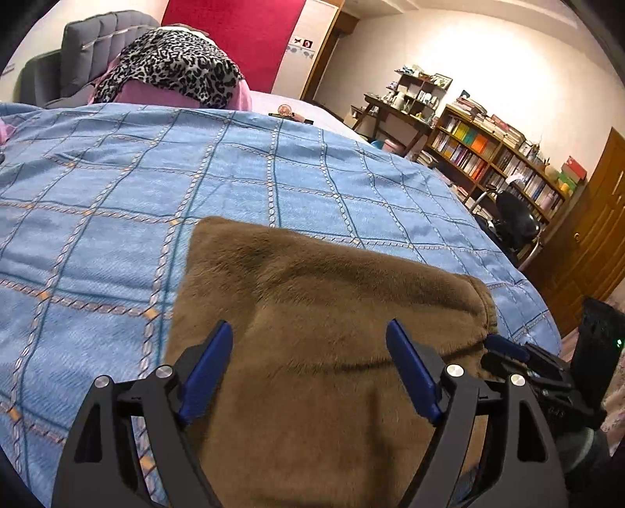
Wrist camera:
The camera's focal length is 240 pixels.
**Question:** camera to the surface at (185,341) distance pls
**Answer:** approx. 11 cm

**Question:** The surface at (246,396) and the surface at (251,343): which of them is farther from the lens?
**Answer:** the surface at (251,343)

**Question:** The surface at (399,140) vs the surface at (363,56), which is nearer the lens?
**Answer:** the surface at (399,140)

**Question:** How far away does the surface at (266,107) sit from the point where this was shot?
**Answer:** approx. 157 cm

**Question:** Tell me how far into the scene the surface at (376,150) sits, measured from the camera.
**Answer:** approx. 72 cm

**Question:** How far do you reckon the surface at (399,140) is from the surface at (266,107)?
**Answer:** approx. 201 cm

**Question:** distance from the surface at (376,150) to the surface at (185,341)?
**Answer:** approx. 79 cm

